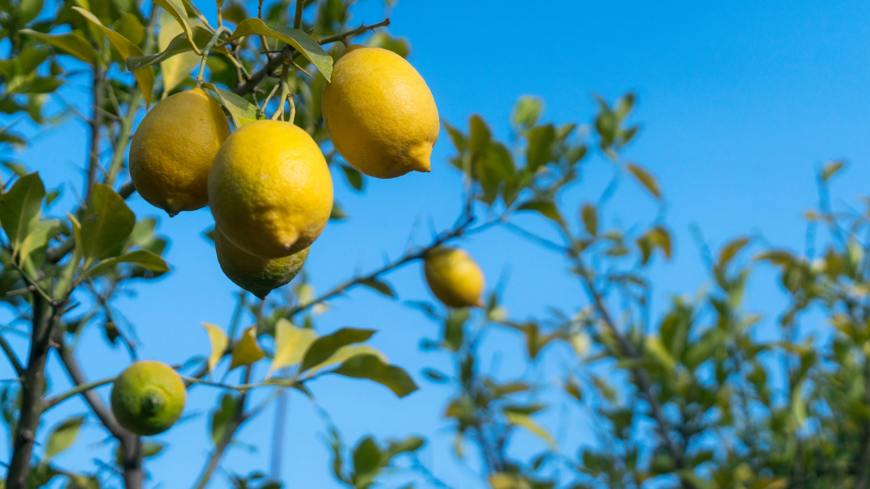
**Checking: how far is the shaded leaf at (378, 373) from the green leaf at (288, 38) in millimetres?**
roughly 263 mm

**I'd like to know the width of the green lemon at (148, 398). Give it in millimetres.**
roughly 49 mm

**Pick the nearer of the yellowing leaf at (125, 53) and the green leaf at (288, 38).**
the green leaf

